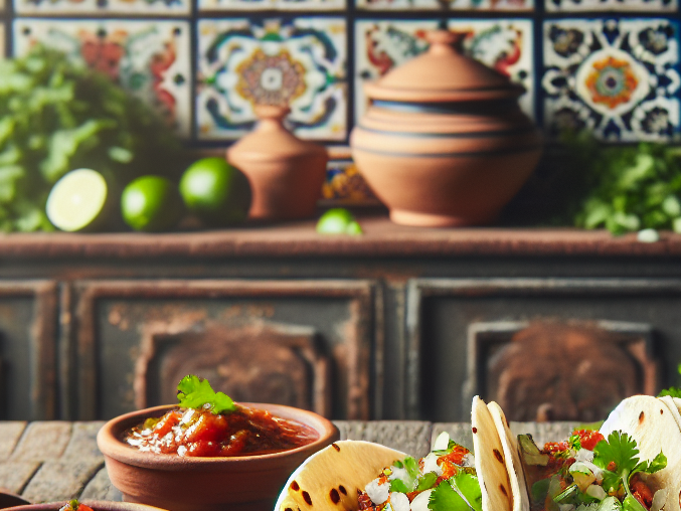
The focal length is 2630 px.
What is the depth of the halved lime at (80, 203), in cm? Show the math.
Endpoints: (76, 169), (76, 231)
Physical span ≈ 6.0 cm
Span in pixels = 231 − 169 = 62 px
Distance = focal length × physical span / span in pixels = 2630 × 6.0 / 62 = 254.5 cm
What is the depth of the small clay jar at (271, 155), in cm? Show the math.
Endpoints: (276, 105), (276, 219)
Physical span ≈ 11.3 cm
Span in pixels = 219 − 105 = 114 px
Distance = focal length × physical span / span in pixels = 2630 × 11.3 / 114 = 260.7 cm
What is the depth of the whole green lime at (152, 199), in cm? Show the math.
Endpoints: (120, 203), (183, 203)
Physical span ≈ 6.1 cm
Span in pixels = 183 − 120 = 63 px
Distance = focal length × physical span / span in pixels = 2630 × 6.1 / 63 = 254.7 cm
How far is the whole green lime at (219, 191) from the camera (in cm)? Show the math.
Endpoints: (179, 192), (251, 192)
Physical span ≈ 7.0 cm
Span in pixels = 251 − 179 = 72 px
Distance = focal length × physical span / span in pixels = 2630 × 7.0 / 72 = 255.7 cm
